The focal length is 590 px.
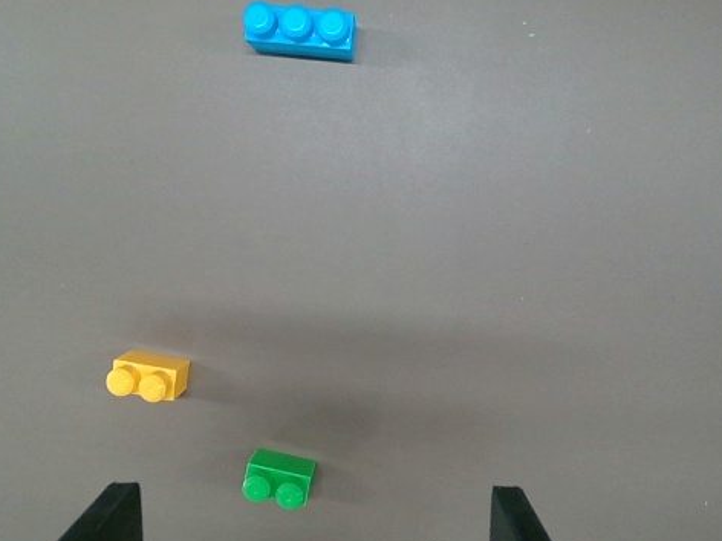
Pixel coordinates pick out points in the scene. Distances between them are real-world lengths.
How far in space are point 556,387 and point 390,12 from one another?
389 millimetres

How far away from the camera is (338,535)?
1.996ft

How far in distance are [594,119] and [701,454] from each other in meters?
0.343

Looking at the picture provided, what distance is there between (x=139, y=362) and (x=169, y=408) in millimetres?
67

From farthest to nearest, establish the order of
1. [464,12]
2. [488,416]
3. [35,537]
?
1. [35,537]
2. [488,416]
3. [464,12]

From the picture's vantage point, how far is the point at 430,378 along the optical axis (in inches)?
22.99

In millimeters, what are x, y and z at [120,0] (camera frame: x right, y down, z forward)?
(-228, -255, 557)

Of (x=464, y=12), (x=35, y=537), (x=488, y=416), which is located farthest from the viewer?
(x=35, y=537)

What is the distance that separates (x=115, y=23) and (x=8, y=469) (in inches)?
18.60

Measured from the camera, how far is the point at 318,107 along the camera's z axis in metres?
0.560

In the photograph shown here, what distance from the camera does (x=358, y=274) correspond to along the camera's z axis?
0.576 meters

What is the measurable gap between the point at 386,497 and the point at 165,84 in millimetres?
462

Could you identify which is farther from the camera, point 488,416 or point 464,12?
point 488,416

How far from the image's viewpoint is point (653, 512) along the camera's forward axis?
58.8 cm

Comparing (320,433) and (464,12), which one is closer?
(464,12)

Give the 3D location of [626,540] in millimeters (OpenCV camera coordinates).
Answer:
(268, 272, 593)

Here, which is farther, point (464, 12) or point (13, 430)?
point (13, 430)

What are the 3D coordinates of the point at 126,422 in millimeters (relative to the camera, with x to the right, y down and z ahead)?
(-242, 157, 607)

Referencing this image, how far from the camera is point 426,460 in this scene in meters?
0.594

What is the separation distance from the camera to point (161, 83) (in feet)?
1.852

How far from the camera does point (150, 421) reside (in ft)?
1.985

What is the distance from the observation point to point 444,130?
0.556 metres

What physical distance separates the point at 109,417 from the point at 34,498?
0.127m
